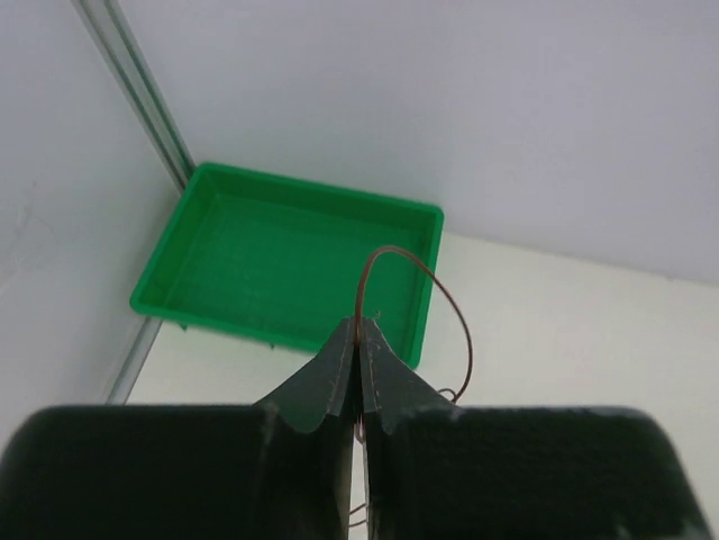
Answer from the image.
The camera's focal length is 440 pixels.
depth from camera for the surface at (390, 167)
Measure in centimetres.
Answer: 58.1 centimeters
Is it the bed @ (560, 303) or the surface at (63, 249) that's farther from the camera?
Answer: bed not found
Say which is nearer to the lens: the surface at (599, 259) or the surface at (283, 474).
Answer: the surface at (283, 474)
